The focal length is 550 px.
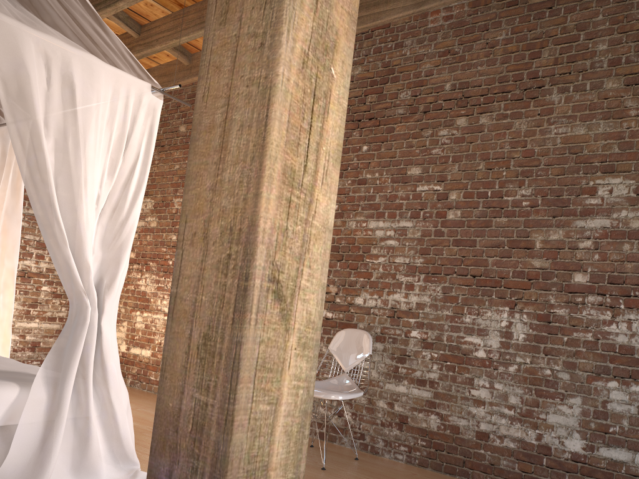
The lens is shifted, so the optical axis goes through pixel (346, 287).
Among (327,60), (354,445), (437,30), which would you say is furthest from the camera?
(437,30)

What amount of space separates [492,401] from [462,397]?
20cm

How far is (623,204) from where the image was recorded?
3242 millimetres

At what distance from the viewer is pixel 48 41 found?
2.46m

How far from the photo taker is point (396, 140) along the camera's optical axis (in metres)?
4.17

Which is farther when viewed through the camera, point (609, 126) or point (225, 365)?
point (609, 126)

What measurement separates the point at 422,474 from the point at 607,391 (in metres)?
1.27

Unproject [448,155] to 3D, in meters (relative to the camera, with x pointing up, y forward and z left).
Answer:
(0.94, 3.92, -0.72)

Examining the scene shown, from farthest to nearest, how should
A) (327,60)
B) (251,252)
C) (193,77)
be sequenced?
(193,77) → (327,60) → (251,252)

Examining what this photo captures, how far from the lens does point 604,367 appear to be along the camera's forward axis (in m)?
3.21

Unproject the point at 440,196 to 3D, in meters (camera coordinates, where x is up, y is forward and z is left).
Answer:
(0.64, 3.92, -0.67)

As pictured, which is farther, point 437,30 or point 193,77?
point 193,77

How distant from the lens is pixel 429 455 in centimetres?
377

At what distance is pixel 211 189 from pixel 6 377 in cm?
212

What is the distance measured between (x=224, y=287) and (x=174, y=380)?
277 millimetres

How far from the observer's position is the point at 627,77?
330 cm

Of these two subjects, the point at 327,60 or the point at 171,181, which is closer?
the point at 327,60

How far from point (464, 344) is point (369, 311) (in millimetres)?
795

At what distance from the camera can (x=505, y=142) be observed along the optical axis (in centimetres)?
369

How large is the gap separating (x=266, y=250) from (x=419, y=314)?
9.01ft

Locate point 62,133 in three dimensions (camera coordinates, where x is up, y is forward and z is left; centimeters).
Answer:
(72, 258, 133)

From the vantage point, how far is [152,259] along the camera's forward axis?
5.71 metres

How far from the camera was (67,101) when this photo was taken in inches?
101
